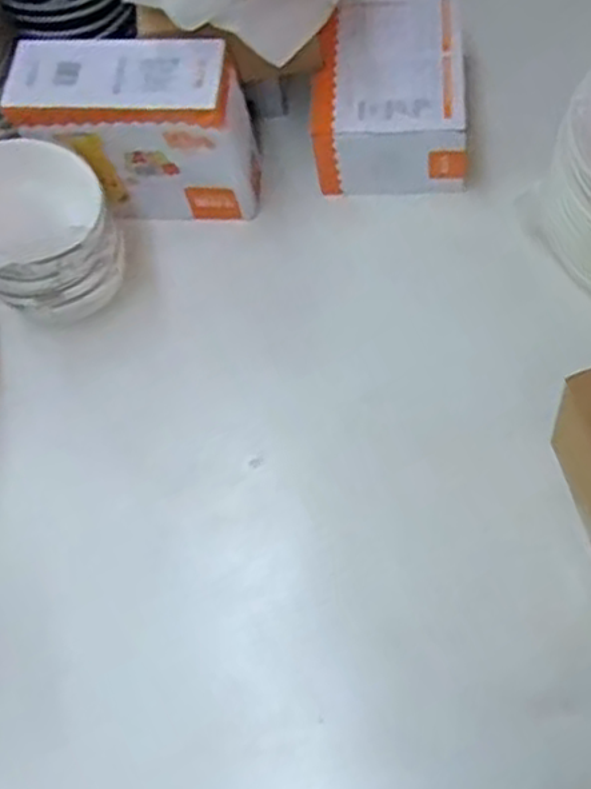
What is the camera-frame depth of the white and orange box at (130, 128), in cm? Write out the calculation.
Edges: (1, 112), (250, 114)
Real span across the view ≈ 27.7 cm
Span in the image = sqrt((250 - 1)^2 + (114 - 112)^2) = 249 px
Focal length ≈ 820 px
Distance from the camera = focal length * real span / span in the image = 820 * 27.7 / 249 = 91.2 cm
